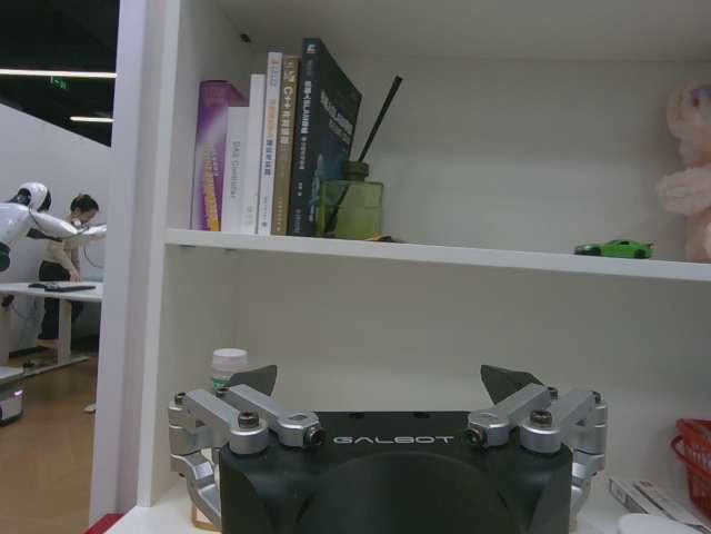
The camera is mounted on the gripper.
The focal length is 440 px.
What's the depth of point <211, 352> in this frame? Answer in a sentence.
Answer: Point <211, 352> sits about 0.677 m away.
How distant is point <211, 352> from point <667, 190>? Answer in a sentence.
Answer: I'd say 0.686 m.
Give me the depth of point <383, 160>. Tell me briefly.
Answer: Maybe 0.732 m.
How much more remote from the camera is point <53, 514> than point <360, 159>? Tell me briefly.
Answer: Around 1.059 m deeper.
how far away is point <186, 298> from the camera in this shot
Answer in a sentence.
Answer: The depth is 0.586 m.
